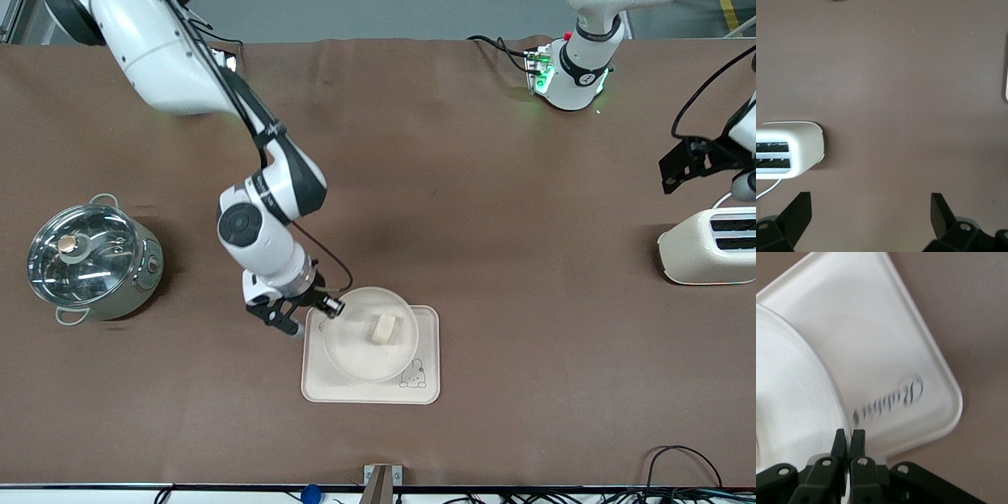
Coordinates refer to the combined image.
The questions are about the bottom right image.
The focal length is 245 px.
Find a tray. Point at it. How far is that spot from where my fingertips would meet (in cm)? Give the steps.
Where the fingertips would meet: at (850, 442), depth ≈ 16.4 cm
Tray: at (878, 345), depth ≈ 24.8 cm
Ahead = object depth - fingertip depth = 24.8 - 16.4 = 8.4 cm
Right of the fingertips ≈ 2.2 cm
Down from the fingertips ≈ -6.7 cm
Distance = sqrt(ahead^2 + right^2 + down^2) = sqrt(8.4^2 + 2.2^2 + (-6.7)^2) = 11.0 cm
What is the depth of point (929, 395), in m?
0.24
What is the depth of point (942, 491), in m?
0.09
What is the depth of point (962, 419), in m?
0.23
